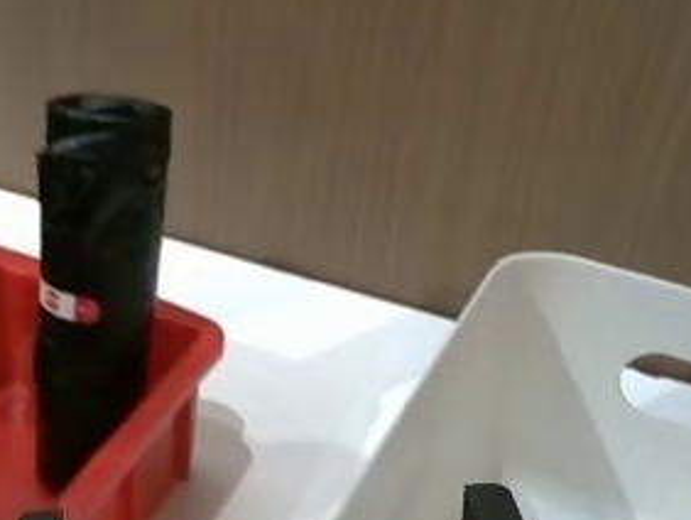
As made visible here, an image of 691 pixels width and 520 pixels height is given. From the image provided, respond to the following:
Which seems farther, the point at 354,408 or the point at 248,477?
the point at 354,408

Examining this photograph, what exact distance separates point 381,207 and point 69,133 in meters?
0.239

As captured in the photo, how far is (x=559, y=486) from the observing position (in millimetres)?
434

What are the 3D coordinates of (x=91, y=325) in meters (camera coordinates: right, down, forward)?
(-0.096, 0.025, 0.358)

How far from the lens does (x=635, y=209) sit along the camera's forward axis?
497 mm

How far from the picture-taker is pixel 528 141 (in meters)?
0.497

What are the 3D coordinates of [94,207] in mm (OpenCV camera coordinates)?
(-90, -19, 338)

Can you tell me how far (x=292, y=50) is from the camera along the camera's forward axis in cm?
51.2

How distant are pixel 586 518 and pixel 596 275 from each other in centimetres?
11.2

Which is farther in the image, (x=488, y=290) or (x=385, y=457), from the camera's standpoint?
(x=488, y=290)

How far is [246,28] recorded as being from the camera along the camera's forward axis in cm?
51.3

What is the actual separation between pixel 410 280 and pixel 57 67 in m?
0.245

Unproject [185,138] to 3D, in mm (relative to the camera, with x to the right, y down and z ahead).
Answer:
(-95, -71, 559)

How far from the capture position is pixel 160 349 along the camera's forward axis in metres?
0.400

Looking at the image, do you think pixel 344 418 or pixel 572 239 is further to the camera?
pixel 572 239

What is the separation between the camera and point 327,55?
0.507 meters

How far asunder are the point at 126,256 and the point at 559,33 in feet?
0.787

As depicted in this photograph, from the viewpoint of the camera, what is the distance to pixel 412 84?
501 millimetres

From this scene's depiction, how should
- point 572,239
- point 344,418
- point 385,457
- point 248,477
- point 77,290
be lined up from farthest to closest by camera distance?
point 572,239 → point 344,418 → point 248,477 → point 77,290 → point 385,457

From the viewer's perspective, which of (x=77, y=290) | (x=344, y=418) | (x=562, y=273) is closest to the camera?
(x=77, y=290)

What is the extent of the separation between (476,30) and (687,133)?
110mm

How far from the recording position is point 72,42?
1.808 feet

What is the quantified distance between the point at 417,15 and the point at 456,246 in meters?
0.129
